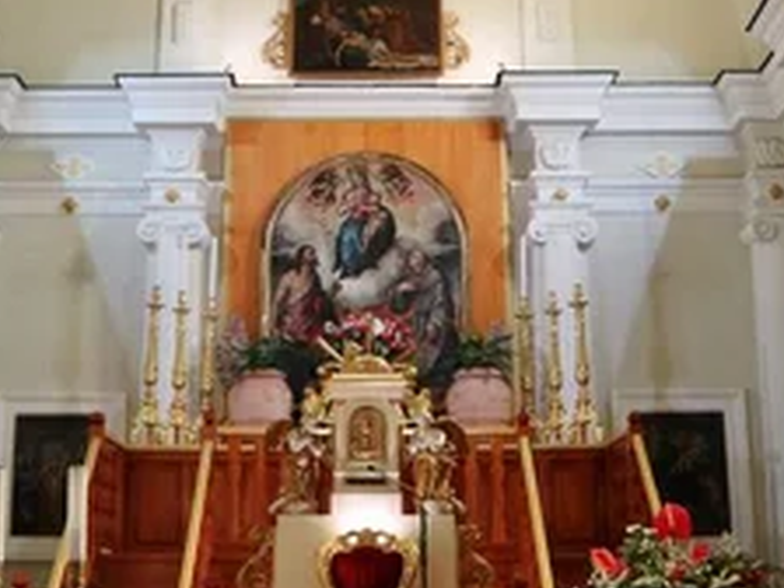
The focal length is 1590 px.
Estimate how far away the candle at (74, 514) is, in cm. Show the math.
Edge pixels: (77, 465), (75, 561)
Actual span ≈ 31.3 cm
Apparent span = √((77 − 75)² + (561 − 465)²) = 96 px
Depth = focal length × actual span ÷ apparent span = 1590 × 31.3 ÷ 96 = 518.4 cm
